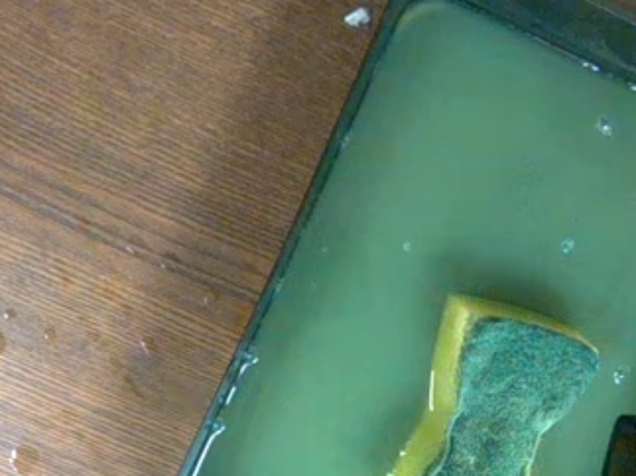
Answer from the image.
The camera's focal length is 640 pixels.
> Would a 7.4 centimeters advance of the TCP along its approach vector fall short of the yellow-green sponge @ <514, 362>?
yes
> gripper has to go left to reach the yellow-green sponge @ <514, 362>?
no
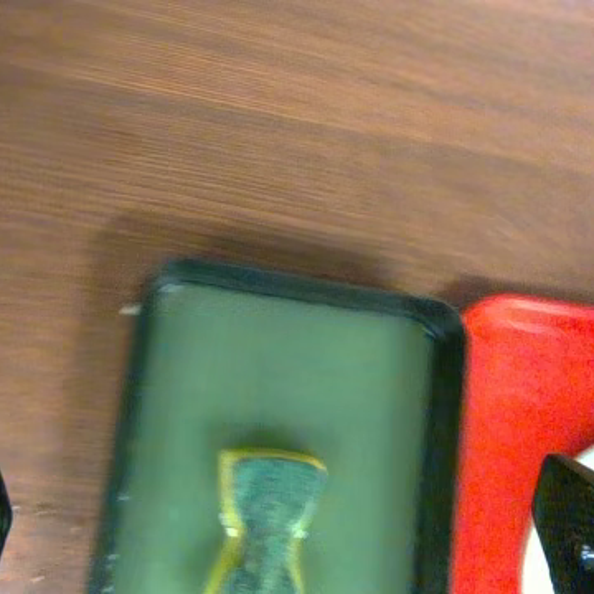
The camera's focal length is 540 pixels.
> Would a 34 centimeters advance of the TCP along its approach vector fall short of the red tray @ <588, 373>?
no
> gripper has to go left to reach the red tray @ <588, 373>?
no
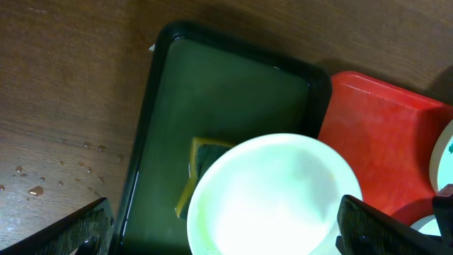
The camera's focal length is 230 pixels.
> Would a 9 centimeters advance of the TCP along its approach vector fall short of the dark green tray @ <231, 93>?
yes
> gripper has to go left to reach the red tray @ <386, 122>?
no
